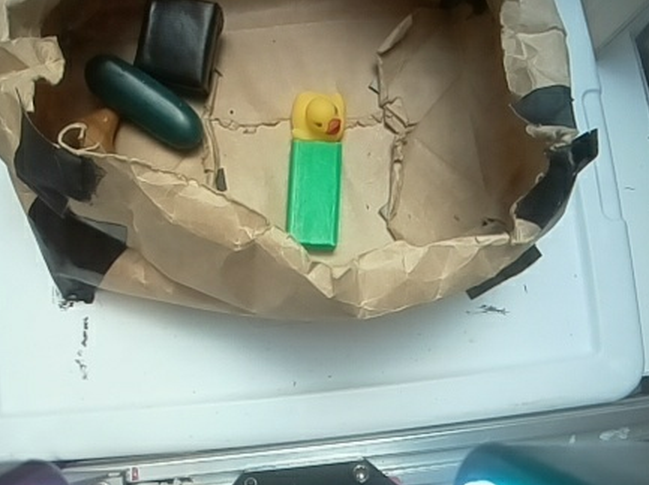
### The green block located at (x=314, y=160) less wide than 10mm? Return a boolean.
False

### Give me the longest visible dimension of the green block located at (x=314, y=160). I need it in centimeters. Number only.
6.3

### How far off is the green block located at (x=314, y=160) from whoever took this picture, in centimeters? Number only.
28.2

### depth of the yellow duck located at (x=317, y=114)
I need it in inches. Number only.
10.8

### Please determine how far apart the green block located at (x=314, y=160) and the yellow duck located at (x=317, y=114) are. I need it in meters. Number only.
0.025

